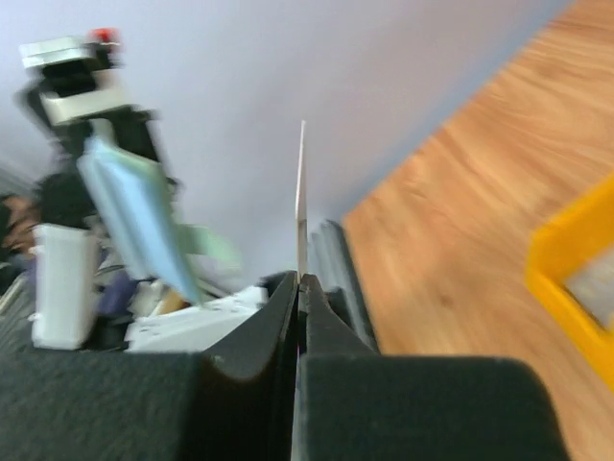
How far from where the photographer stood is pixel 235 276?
94.8cm

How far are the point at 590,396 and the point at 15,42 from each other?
0.88 m

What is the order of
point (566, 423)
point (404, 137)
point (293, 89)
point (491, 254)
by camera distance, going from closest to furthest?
point (566, 423), point (491, 254), point (293, 89), point (404, 137)

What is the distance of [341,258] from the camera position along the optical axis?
2.510 ft

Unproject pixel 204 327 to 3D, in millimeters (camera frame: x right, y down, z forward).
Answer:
(-136, 129, 557)

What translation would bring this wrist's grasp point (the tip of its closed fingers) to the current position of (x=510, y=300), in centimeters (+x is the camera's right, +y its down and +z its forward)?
(22.8, 5.9, 30.1)

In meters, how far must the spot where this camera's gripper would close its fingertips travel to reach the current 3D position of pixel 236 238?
0.76

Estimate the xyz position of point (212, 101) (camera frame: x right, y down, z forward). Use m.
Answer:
(-0.167, -0.230, 0.736)

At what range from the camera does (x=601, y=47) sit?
540mm

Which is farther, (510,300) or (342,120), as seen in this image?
(342,120)

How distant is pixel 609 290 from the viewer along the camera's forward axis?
361 mm

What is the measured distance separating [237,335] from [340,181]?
0.77 metres

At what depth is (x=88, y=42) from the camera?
12.96 inches

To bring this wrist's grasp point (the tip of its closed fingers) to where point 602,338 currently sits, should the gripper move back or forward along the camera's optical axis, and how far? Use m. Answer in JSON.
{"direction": "forward", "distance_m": 0.166}

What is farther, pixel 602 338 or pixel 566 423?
pixel 566 423

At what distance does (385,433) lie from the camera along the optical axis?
0.03 meters

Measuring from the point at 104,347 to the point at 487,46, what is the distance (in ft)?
2.58

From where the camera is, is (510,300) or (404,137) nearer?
(510,300)

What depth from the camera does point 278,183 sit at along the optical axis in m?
0.84

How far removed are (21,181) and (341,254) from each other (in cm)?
60.3

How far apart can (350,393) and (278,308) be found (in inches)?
2.97

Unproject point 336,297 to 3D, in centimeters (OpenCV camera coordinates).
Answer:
(5.1, 11.4, 71.0)

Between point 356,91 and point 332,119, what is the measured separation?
0.07 m

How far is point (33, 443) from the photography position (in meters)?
0.03

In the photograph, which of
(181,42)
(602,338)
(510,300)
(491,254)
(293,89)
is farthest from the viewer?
(293,89)

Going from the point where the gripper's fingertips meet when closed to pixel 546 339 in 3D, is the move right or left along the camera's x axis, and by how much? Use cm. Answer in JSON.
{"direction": "right", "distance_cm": 23.8}

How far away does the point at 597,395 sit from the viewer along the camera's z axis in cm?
34.1
